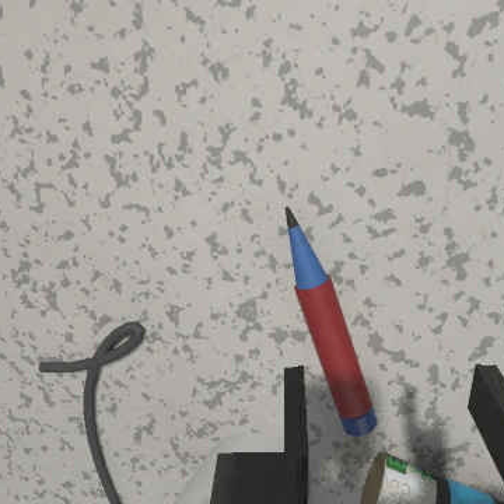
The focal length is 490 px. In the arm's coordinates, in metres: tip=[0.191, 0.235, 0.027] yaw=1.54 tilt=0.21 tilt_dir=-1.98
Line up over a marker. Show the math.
Marker: at (331, 335)
Spot straight below the gripper: (387, 241)
Gap right in the picture ≈ -0.021 m
Gap up in the picture ≈ -0.038 m
Picture right, in the arm's axes = (cos(yaw), sin(yaw)) = (cos(1.54), sin(1.54)) = (0.031, 1.000)
Picture up, in the arm's axes = (-sin(yaw), cos(yaw)) = (-1.000, 0.031)
Move = gap right × picture right + gap up × picture up = -0.021 × (0.031, 1.000) + (-0.038) × (-1.000, 0.031) = (0.037, -0.022) m
Goal = tip + move = (0.191, 0.235) + (0.037, -0.022) = (0.228, 0.213) m
Distance to move = √(0.037² + (-0.022)²) = 0.043 m
Lined up before the move (within 0.02 m)? 0.043 ≥ 0.02, so no
